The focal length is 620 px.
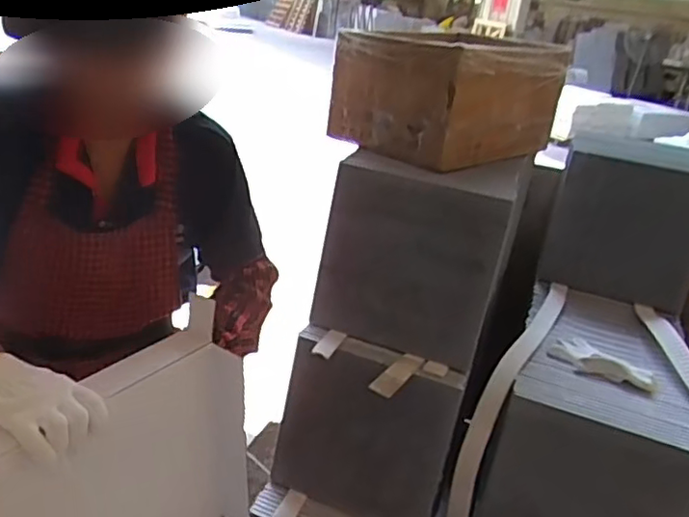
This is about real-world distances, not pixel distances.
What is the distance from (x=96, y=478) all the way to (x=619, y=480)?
80.3 centimetres

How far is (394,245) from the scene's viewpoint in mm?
1144

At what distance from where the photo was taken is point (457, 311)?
44.98 inches

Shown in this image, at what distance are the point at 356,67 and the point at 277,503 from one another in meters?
0.843

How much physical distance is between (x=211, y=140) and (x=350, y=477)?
0.654 metres

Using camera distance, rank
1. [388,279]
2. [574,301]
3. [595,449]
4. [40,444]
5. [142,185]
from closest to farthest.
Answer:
[40,444]
[142,185]
[595,449]
[388,279]
[574,301]

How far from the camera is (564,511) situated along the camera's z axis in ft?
3.504

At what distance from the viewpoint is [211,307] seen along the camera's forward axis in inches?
32.03

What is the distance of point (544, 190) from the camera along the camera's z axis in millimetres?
1675

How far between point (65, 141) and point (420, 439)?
0.760 meters

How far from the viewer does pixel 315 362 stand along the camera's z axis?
1.114 metres

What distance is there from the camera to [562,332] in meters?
1.265

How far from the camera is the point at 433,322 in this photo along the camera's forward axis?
3.782 ft

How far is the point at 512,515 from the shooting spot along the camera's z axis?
110.3cm

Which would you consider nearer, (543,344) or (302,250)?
(543,344)

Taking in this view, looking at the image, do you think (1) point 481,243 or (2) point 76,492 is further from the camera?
(1) point 481,243

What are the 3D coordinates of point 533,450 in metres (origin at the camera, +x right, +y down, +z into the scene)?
(0.316, 0.323, 1.069)

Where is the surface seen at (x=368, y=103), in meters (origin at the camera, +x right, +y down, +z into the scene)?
(0.045, -0.294, 1.191)

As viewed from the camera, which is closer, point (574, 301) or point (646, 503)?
point (646, 503)

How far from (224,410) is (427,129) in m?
0.607

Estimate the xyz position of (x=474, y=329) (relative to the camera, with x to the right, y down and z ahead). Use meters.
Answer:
(0.233, 0.127, 1.136)

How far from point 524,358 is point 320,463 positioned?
1.384 feet

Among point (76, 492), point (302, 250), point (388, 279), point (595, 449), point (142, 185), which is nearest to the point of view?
point (76, 492)
